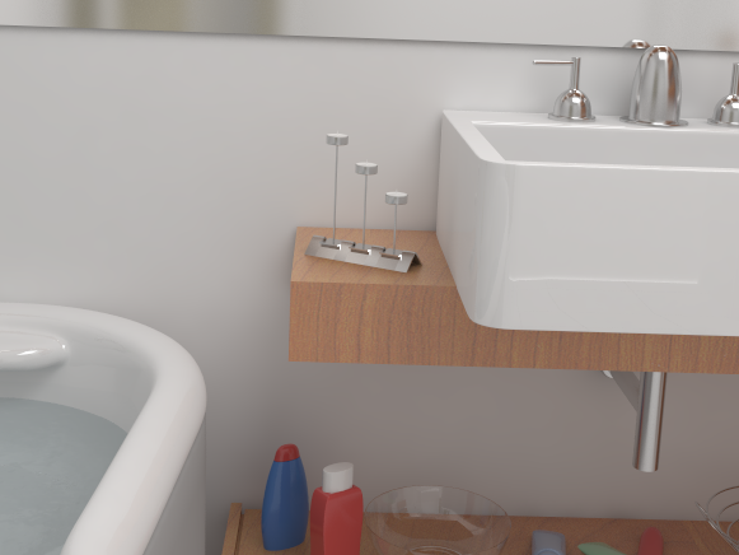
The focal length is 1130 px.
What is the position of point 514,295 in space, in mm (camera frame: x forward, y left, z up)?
(1465, -187, -23)

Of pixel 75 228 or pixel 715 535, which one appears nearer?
pixel 75 228

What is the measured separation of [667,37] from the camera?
192 cm

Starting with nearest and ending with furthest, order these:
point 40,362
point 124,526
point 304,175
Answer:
point 124,526
point 40,362
point 304,175

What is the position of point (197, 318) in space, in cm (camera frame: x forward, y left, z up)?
(203, 31, -7)

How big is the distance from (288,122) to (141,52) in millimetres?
277

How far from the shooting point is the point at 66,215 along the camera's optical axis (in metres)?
1.97

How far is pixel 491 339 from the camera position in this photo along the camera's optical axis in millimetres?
1678

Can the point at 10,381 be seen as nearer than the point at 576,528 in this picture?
Yes

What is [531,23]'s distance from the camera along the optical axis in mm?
1901

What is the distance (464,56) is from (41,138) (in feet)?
2.45

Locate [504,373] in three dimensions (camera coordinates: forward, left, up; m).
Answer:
(2.08, -0.25, -0.17)

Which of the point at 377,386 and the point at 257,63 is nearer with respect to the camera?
the point at 257,63

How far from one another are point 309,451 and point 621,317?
2.66 feet

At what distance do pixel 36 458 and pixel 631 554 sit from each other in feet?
3.40

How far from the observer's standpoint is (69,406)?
188 cm

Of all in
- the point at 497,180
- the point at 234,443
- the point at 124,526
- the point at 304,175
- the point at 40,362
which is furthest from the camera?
the point at 234,443

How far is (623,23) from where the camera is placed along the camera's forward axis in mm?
1906

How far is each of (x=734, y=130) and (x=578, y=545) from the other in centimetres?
78

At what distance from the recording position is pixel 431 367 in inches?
81.4

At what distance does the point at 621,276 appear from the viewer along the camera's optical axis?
1.46 meters

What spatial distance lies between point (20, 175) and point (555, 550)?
1.12 meters

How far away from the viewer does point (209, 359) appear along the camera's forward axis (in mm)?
2050
